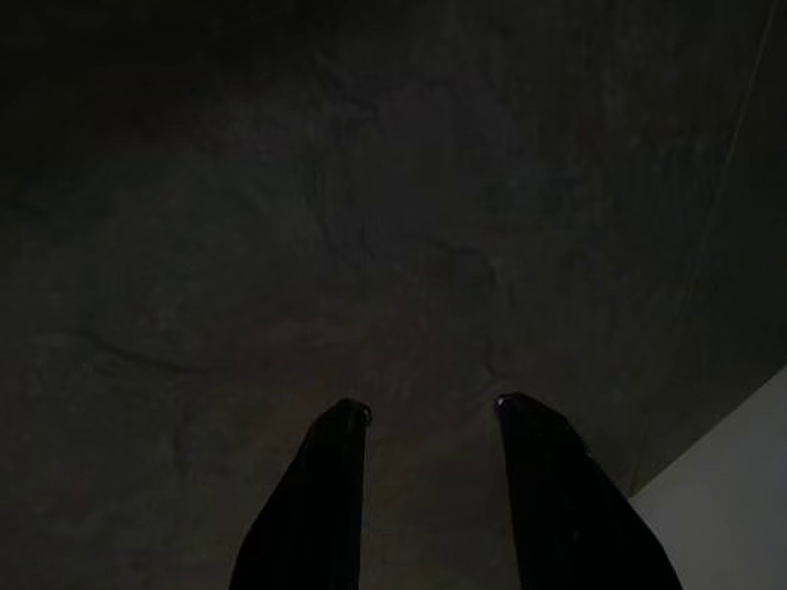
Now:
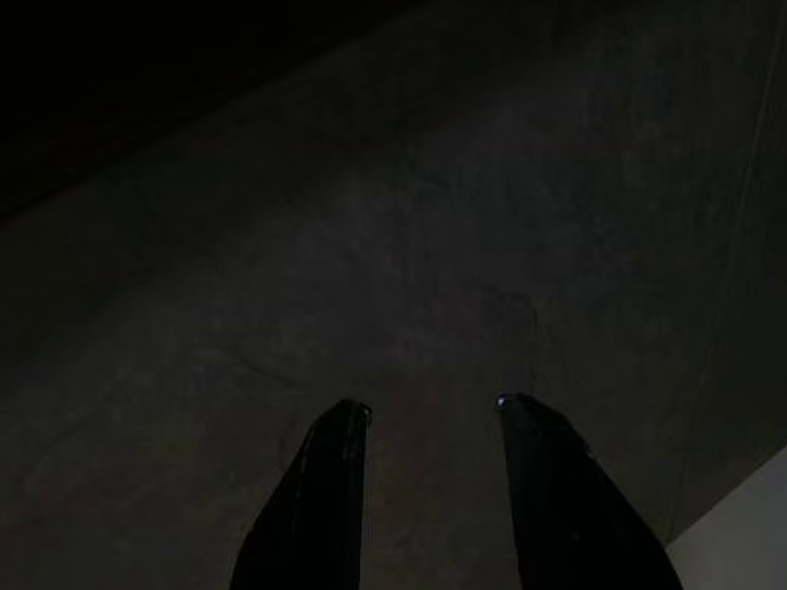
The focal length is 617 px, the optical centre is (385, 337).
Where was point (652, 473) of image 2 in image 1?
[618, 434]
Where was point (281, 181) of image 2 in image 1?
[125, 99]
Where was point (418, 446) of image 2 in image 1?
hidden
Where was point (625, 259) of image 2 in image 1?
[599, 205]
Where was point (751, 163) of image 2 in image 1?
[749, 90]
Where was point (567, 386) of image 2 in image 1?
[529, 352]
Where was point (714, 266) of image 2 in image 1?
[698, 213]
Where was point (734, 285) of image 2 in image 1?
[717, 233]
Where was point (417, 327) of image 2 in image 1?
[343, 293]
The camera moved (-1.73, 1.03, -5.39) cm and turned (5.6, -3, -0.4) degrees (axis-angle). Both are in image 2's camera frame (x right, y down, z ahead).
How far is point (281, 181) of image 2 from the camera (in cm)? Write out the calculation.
Match in image 1: (125, 99)
Lens distortion: small
Corrected for the turn = (125, 99) rotated by (-5.6, 3, 0.4) degrees = (171, 168)
Disparity in x = 171 - 281 = -110 px
Pixels from centre = 171 - 385 = -214 px
Depth = (focal length · move right - pixels from centre · move ahead) / disparity = (617 · (-1.73) - (-214) · (-5.39)) / (-110) = (-1067.41 - 1153.46) / (-110) = -2220.87 / (-110) = 20.2 cm
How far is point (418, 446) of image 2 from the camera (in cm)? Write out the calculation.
Match in image 1: hidden, so can't triangulate
Estimated depth ≈ 32.4 cm
